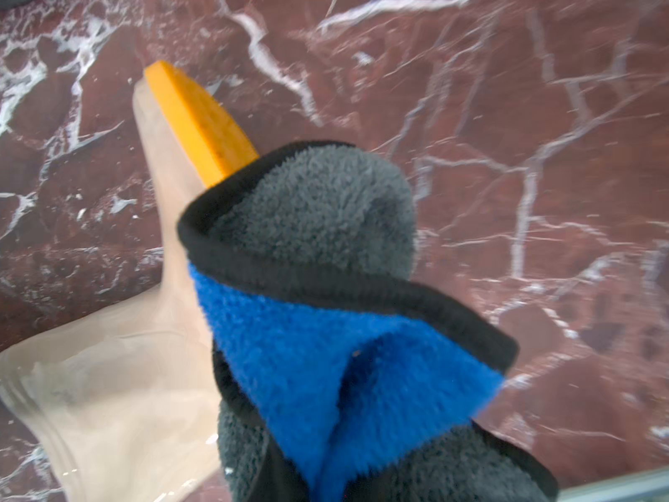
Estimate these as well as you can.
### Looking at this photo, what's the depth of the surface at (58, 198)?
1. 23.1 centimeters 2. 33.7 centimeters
1

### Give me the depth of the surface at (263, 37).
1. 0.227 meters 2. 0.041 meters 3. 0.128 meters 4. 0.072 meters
1

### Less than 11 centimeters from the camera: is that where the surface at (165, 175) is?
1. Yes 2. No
2

